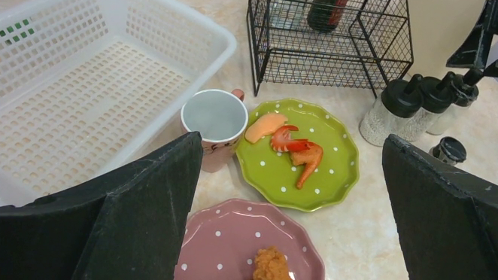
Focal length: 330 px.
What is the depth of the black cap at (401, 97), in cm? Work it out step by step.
True size ≈ 5.9 cm
Edge pixels: (401, 80), (401, 117)
Size in pixels = 117 - 80 = 37 px
Distance = focal length · true size / size in pixels = 330 · 5.9 / 37 = 52.6 cm
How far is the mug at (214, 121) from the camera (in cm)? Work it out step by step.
True size ≈ 11.5 cm
Edge pixels: (214, 89), (214, 171)
Size in pixels = 171 - 89 = 82 px
Distance = focal length · true size / size in pixels = 330 · 11.5 / 82 = 46.3 cm
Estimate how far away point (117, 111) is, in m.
0.481
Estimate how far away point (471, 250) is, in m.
0.075
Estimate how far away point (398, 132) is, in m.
0.532
